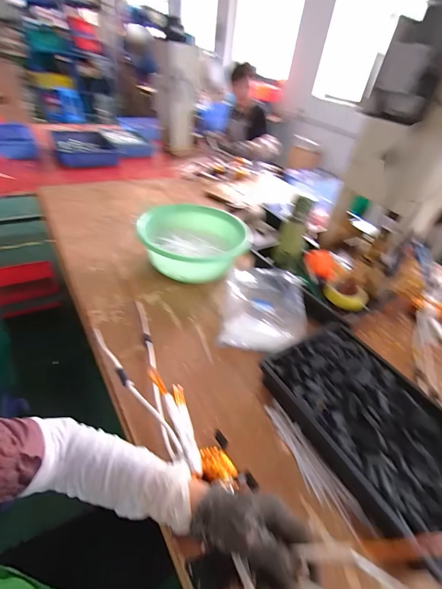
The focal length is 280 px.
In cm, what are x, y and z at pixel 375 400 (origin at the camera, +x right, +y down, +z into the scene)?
(29.1, 19.9, 52.8)

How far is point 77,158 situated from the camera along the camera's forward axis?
1.370m

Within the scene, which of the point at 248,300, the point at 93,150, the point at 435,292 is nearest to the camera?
the point at 248,300

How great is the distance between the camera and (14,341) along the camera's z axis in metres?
1.381

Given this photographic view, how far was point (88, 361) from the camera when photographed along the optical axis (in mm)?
1434

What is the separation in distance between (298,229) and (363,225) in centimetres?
34.7

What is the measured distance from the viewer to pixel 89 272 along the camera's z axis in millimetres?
775

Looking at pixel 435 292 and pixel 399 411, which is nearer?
pixel 399 411

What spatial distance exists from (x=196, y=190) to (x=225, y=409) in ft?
3.406

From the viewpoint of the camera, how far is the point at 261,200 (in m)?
1.493

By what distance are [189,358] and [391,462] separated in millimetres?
396

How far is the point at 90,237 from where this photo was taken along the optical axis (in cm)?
94.4

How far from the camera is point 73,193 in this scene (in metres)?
1.097

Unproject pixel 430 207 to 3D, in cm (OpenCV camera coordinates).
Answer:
(57.7, -23.9, 77.4)

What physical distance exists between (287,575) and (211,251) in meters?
0.685

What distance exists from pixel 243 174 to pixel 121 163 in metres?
0.639

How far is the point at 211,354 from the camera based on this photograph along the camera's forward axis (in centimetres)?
61.6

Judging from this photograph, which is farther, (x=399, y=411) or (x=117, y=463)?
(x=399, y=411)

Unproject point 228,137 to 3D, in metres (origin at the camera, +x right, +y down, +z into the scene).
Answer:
(0.057, -1.164, 2.089)

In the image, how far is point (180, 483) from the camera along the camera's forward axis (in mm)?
331

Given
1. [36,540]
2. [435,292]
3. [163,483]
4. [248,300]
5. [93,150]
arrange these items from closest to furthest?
1. [163,483]
2. [36,540]
3. [248,300]
4. [435,292]
5. [93,150]

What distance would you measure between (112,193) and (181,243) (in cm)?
49.0

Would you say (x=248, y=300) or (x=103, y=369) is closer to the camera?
(x=103, y=369)
